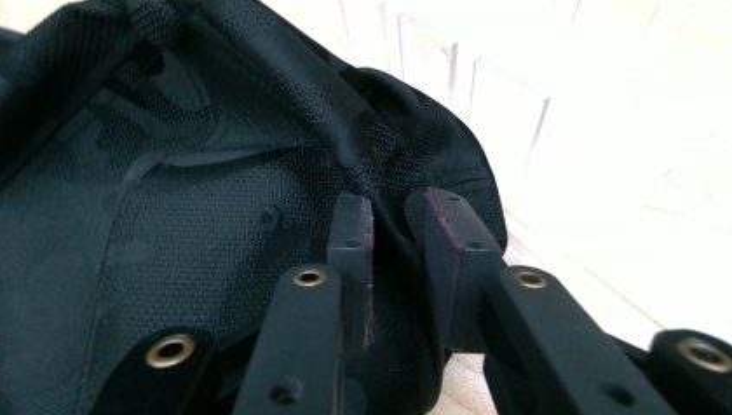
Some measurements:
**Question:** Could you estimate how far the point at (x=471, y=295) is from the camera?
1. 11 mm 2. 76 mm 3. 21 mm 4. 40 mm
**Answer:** 2. 76 mm

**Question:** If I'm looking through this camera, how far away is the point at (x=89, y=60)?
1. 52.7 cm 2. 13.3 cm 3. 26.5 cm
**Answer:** 2. 13.3 cm

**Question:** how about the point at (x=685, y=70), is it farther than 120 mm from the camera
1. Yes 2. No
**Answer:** 1. Yes

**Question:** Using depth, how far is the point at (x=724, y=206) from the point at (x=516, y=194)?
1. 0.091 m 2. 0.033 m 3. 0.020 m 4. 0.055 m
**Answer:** 1. 0.091 m

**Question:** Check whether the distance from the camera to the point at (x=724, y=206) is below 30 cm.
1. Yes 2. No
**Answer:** 1. Yes

